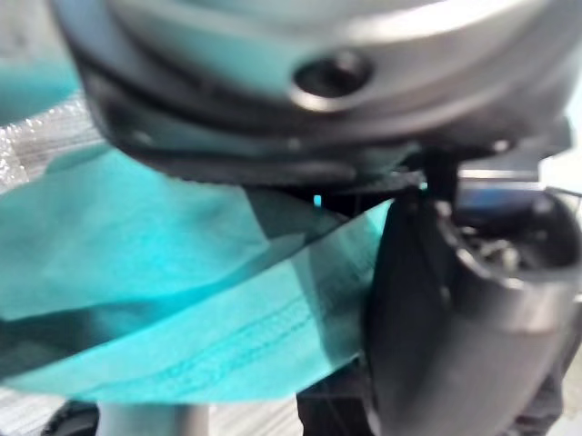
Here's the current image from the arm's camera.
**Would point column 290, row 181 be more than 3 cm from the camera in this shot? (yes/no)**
Yes.

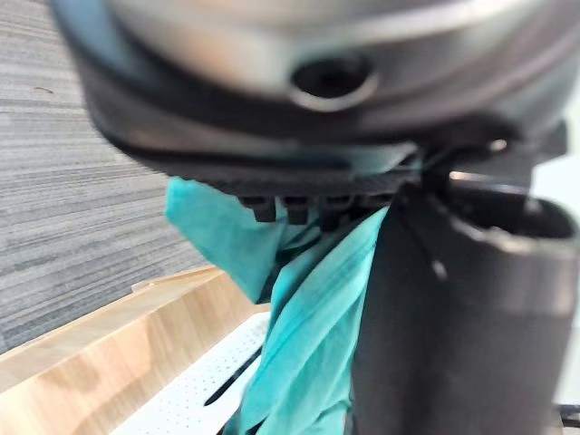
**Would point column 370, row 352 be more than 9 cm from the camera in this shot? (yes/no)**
No.

